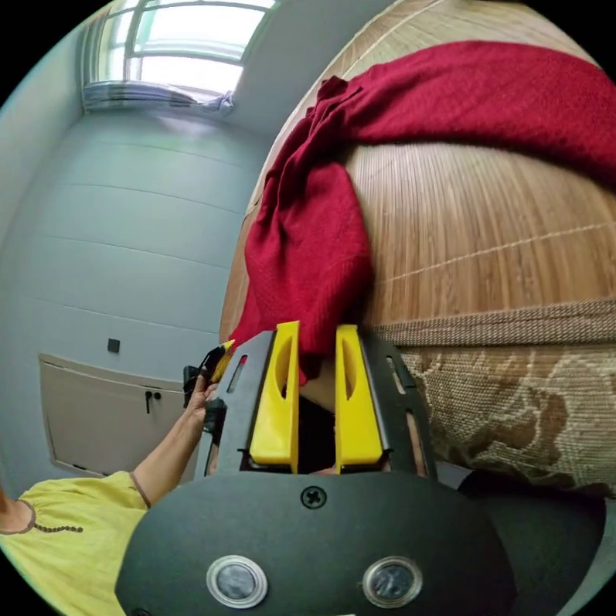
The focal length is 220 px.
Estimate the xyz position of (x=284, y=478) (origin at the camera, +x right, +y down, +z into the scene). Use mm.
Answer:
(-7, 43, 45)

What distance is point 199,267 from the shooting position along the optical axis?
159.3 cm

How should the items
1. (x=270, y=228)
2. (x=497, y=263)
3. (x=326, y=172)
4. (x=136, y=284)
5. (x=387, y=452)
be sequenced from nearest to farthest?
1. (x=387, y=452)
2. (x=497, y=263)
3. (x=326, y=172)
4. (x=270, y=228)
5. (x=136, y=284)

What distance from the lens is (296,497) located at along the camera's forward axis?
4.0 cm

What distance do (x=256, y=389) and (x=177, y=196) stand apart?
210.0 cm

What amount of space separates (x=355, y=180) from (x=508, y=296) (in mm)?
219

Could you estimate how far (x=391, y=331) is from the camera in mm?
140

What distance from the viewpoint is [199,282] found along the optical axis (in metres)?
1.588

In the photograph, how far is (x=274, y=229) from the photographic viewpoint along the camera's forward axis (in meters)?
0.384

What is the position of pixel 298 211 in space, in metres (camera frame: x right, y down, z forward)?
(-0.016, -0.159, 0.345)

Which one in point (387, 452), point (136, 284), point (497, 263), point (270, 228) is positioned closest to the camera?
point (387, 452)

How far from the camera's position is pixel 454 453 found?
3.52 inches

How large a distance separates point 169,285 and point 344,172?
5.483 feet

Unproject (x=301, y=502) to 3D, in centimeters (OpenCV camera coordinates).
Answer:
(-0.2, 4.6, 3.9)

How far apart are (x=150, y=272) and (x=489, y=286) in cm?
190.9

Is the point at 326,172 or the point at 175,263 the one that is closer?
the point at 326,172

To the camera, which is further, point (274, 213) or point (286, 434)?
point (274, 213)

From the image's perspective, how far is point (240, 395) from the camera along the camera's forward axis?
78 mm

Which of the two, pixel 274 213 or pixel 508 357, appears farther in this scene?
pixel 274 213

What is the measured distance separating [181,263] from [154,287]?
274 mm

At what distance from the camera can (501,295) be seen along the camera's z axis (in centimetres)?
7.9

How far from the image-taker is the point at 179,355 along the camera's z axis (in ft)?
4.902
